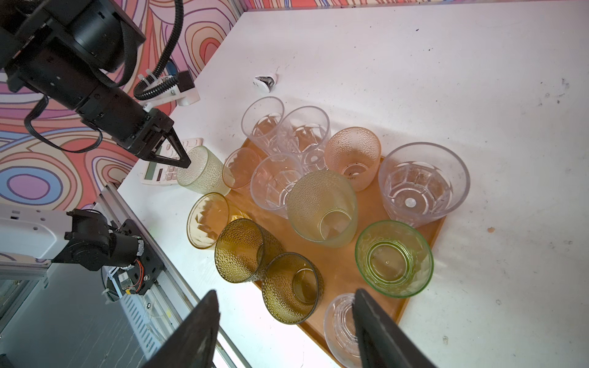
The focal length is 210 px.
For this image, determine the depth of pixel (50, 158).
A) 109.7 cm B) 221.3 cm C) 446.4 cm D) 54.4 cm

D) 54.4 cm

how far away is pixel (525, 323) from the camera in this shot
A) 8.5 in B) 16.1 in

A) 8.5 in

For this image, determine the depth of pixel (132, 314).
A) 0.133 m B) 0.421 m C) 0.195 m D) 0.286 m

B) 0.421 m

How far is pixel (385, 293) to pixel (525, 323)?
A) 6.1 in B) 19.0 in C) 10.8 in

A) 6.1 in

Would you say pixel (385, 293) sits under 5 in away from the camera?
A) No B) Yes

A) No

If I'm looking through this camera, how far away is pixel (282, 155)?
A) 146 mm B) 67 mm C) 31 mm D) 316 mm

D) 316 mm

